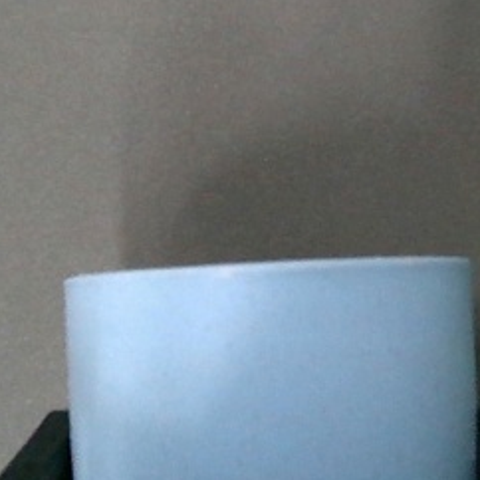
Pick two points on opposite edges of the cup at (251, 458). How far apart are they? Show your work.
Actual span ≈ 6.7 cm
Edge pixels: (75, 465), (475, 451)
Apparent span = √((475 − 75)² + (465 − 451)²) = 400 px
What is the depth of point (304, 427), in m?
0.112
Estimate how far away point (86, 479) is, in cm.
12.5
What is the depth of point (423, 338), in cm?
12.2
